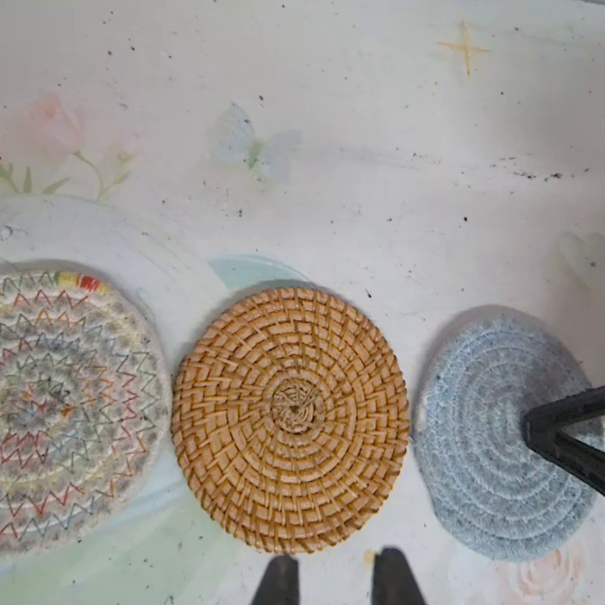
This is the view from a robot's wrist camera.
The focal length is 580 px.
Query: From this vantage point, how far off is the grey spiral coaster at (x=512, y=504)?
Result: The grey spiral coaster at (x=512, y=504) sits about 27.8 cm away.
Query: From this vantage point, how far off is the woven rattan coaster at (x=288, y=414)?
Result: The woven rattan coaster at (x=288, y=414) sits about 25.9 cm away.
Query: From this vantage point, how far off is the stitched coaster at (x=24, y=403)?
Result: The stitched coaster at (x=24, y=403) sits about 23.0 cm away.
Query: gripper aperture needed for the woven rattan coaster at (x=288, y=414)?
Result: Probably around 10.6 cm.
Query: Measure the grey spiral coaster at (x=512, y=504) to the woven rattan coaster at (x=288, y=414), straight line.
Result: Best guess: 11.7 cm.
